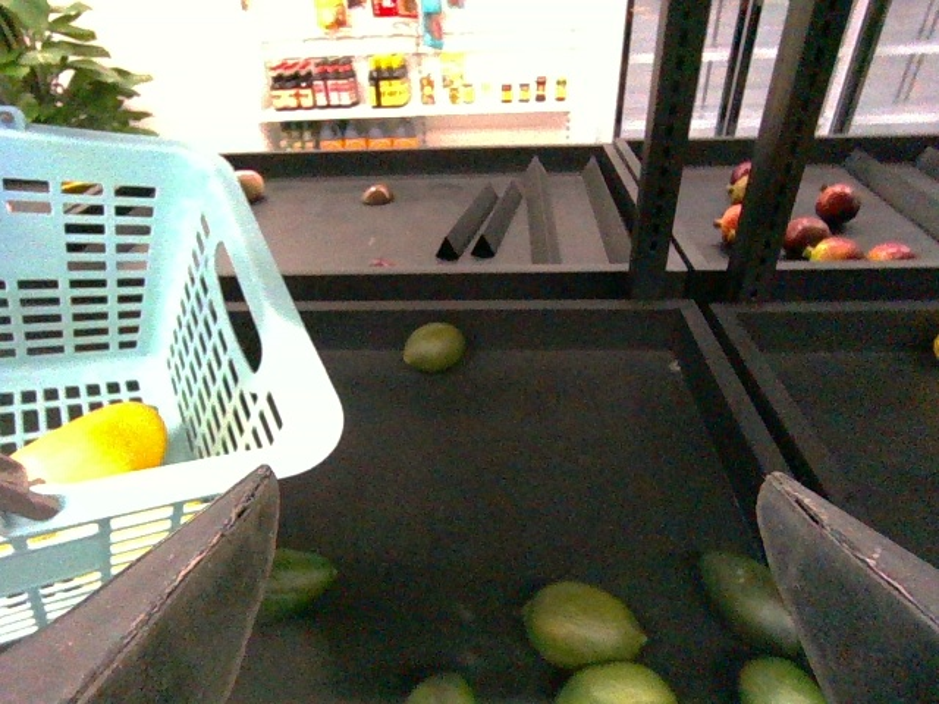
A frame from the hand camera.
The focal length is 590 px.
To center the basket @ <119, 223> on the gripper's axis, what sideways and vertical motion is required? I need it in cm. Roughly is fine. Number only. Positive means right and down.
-25, 5
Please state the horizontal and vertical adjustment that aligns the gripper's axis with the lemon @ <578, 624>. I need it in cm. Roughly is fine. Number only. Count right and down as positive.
7, 33
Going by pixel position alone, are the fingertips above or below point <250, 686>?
above
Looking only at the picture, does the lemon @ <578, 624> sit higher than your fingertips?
no
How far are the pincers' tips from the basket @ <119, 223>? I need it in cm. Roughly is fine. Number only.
41
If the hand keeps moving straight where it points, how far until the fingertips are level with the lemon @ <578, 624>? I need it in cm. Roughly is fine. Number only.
21
